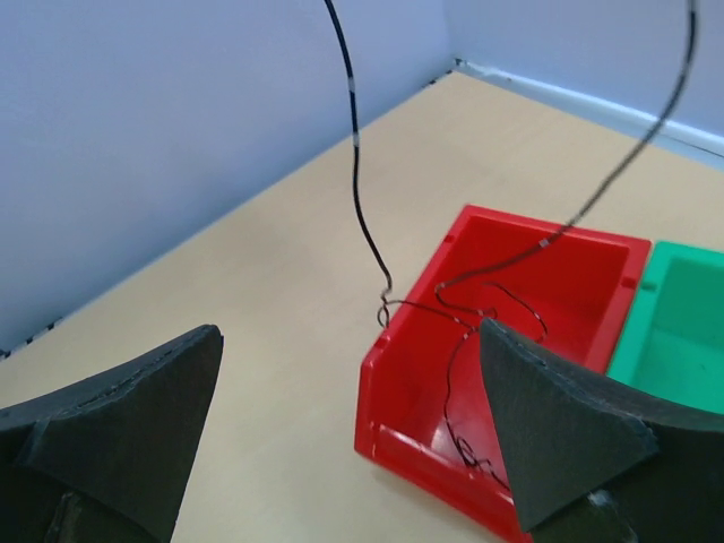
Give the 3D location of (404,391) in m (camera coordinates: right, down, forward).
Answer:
(0.027, 0.079, 0.300)

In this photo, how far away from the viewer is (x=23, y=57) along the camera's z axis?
16.58 inches

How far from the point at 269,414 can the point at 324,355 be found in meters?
0.063

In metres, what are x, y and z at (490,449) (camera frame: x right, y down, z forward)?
(0.080, 0.111, 0.283)

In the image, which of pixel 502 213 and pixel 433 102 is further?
pixel 433 102

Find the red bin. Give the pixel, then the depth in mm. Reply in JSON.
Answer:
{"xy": [407, 424], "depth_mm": 309}

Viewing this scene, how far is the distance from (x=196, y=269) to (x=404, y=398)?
12.13 inches

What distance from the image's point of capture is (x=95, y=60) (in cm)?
44.8

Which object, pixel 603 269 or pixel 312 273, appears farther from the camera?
pixel 312 273

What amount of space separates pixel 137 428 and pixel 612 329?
22.3cm

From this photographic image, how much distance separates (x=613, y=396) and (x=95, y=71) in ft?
1.779

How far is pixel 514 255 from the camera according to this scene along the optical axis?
0.314 meters

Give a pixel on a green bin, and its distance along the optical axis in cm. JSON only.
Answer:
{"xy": [679, 306], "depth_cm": 27.0}

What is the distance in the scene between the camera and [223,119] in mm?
537

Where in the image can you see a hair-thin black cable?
[355, 171]

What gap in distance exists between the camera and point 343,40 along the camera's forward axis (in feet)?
1.789

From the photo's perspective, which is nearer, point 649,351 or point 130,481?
point 130,481

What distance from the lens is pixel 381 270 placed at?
0.413 m

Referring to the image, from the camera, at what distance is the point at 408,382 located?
302 mm

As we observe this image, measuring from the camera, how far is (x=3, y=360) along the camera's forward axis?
513 mm
